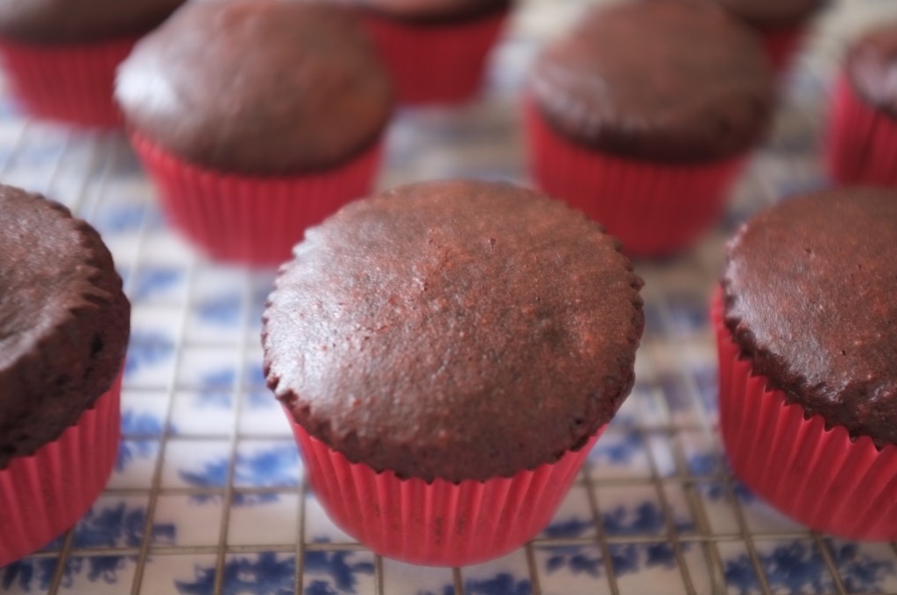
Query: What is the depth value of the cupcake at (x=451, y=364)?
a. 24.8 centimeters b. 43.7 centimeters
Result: a.
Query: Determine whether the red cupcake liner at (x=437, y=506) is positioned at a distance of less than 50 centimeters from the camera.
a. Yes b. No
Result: a.
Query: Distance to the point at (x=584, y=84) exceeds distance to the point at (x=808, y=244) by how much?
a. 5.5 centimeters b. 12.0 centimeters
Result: a.
